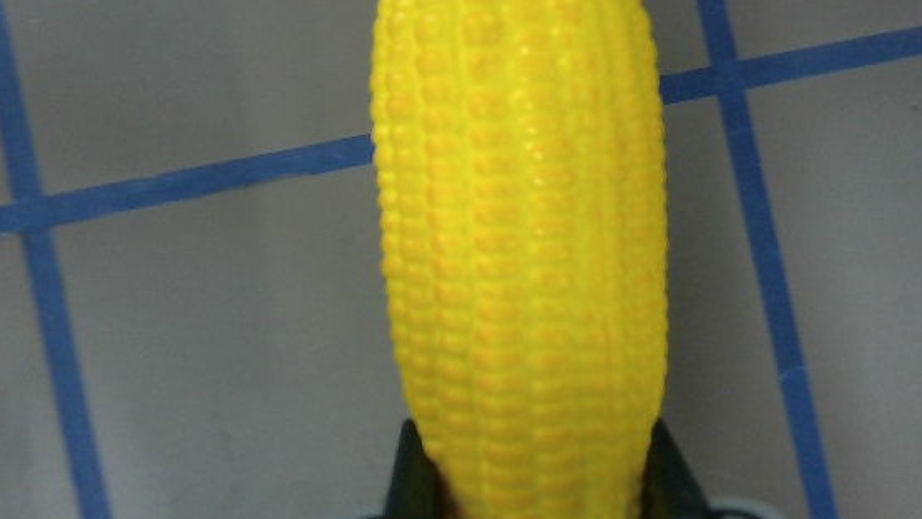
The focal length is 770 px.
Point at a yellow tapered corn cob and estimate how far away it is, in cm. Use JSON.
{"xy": [517, 130], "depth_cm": 11.4}
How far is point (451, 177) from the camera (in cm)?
11.7
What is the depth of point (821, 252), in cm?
26.2
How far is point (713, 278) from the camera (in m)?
0.26
